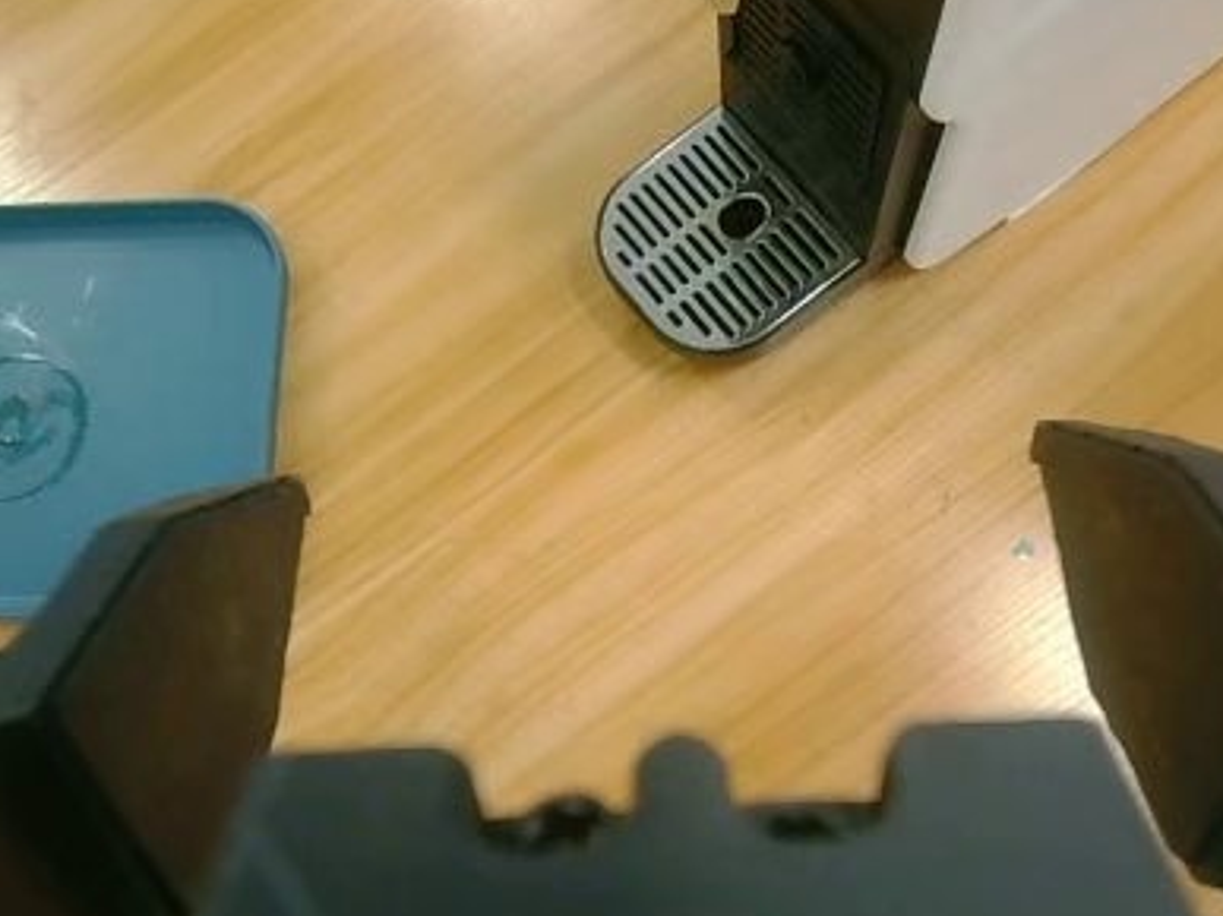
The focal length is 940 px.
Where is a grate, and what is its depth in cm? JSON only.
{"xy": [712, 244], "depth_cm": 34.4}
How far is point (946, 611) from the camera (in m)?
0.34
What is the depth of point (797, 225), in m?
0.34
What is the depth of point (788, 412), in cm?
35.6
